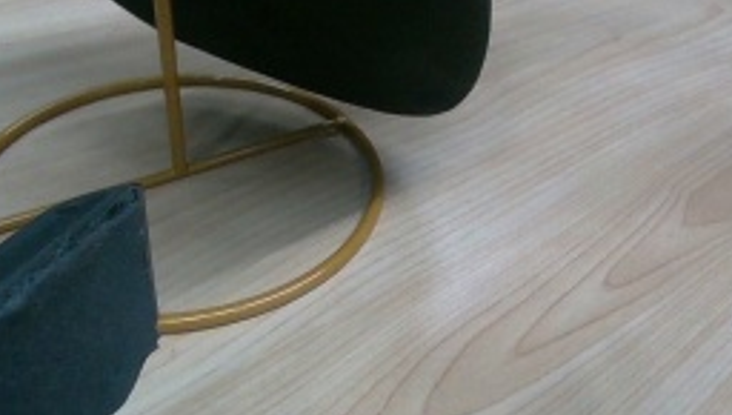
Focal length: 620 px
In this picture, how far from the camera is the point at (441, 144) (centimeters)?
approx. 28.5 cm
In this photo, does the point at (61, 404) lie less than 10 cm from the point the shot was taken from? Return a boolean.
true
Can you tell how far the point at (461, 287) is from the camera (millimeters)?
approx. 214 mm
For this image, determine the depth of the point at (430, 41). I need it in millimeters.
approx. 190 mm
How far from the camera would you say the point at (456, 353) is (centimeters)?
approx. 19.2 cm
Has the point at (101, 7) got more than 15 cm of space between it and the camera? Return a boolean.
true
